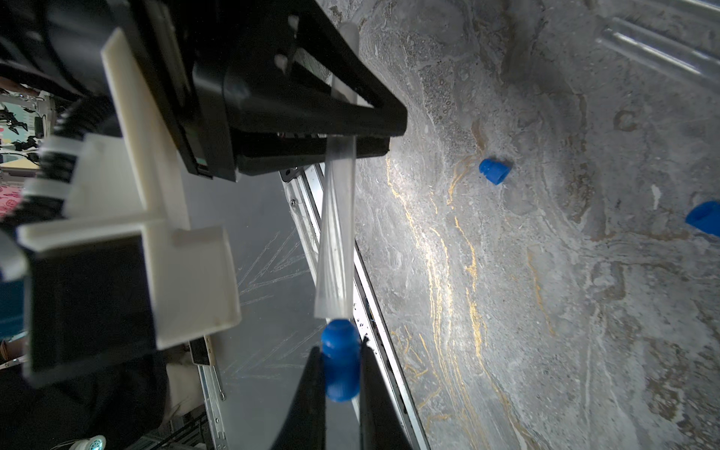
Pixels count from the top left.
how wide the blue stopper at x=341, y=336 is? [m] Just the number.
0.012
